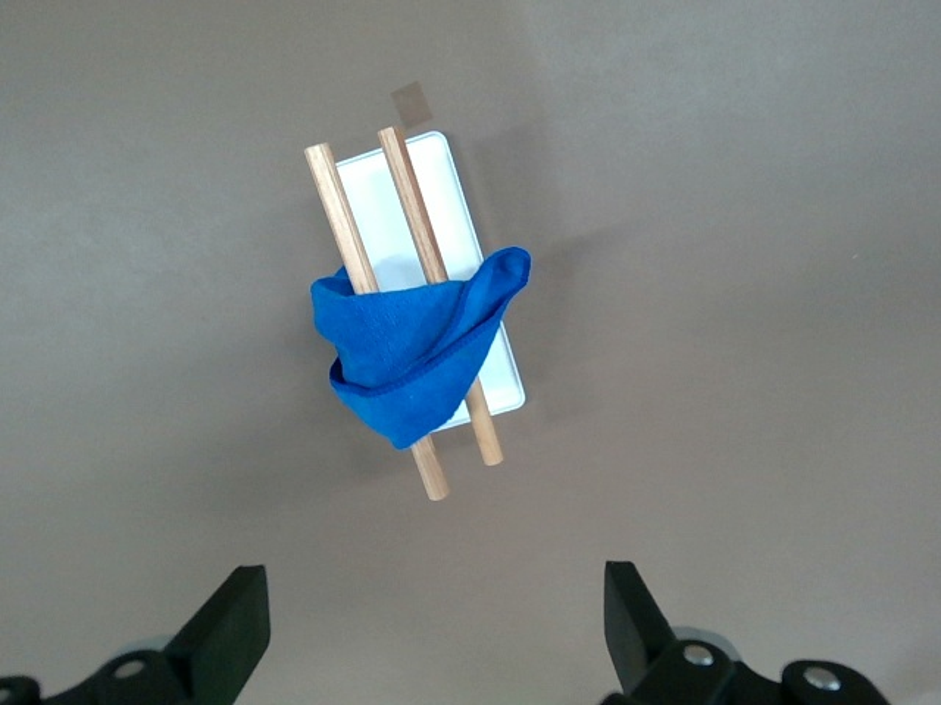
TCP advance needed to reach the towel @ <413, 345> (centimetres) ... 20.1
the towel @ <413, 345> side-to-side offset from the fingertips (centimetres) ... 2.9 left
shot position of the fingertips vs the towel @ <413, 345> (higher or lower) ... lower
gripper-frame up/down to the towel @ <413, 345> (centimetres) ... 5.3 up
